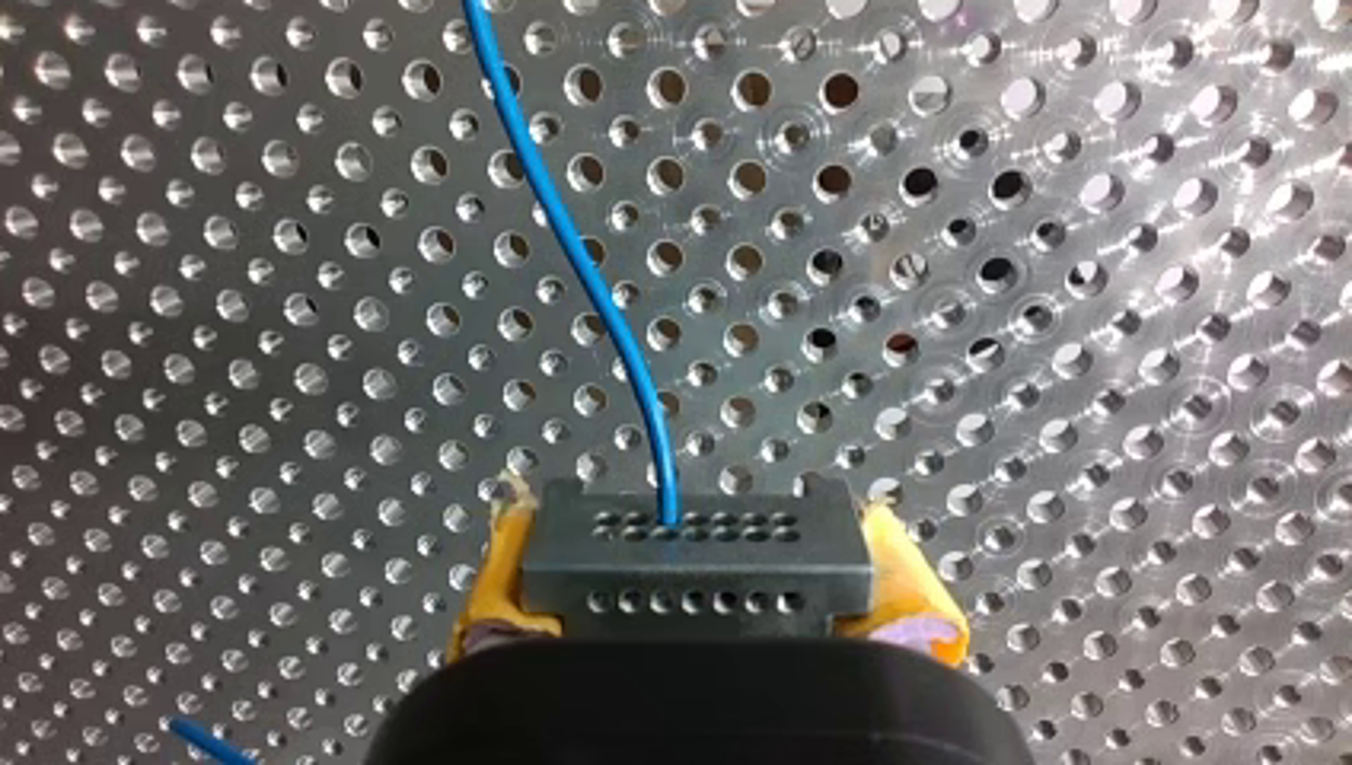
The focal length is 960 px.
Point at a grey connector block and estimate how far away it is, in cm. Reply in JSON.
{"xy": [757, 568], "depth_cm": 11.0}
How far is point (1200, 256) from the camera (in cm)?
22.1
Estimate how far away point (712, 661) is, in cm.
8.4
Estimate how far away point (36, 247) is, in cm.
26.8
